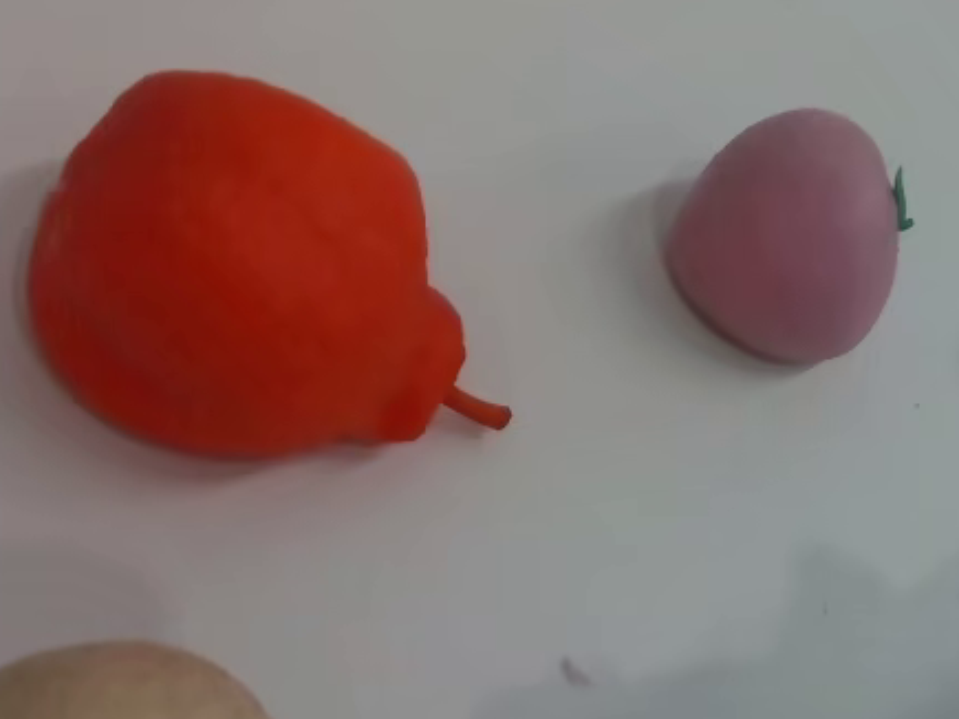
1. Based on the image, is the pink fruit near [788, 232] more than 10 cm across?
no
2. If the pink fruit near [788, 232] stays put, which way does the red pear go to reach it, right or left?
right
